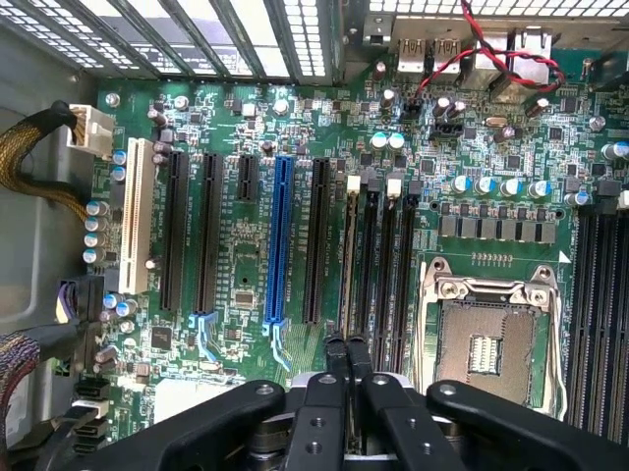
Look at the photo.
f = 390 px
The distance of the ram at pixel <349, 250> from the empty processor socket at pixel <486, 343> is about 89 millimeters.
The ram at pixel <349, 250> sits 211 millimeters from the camera.
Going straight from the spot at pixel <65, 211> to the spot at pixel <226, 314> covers 107 millimeters.
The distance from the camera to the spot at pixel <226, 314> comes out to 221 millimeters.
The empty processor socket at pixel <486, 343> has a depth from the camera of 207 millimeters.
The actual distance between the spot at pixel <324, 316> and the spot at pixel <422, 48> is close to 150 millimeters.
